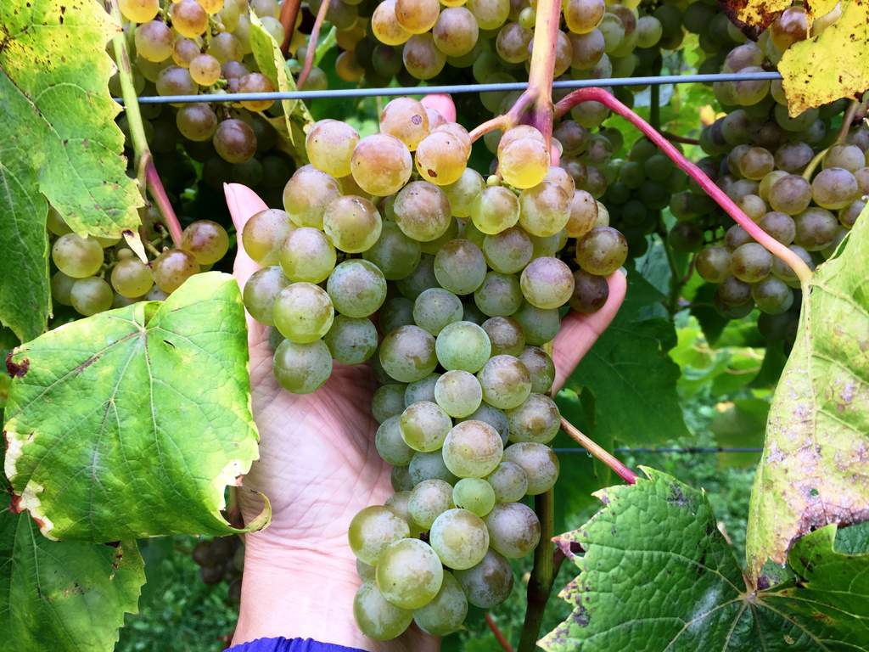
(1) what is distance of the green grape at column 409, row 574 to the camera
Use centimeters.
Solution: 31.6
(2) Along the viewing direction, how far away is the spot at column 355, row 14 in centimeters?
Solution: 43.7
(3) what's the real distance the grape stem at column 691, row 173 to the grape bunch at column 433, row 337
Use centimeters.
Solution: 9.3
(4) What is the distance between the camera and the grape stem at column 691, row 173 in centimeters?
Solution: 36.4
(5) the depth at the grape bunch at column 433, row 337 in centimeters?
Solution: 34.4
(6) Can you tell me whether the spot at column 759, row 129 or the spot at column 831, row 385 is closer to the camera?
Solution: spot at column 831, row 385
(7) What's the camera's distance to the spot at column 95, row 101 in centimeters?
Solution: 34.0
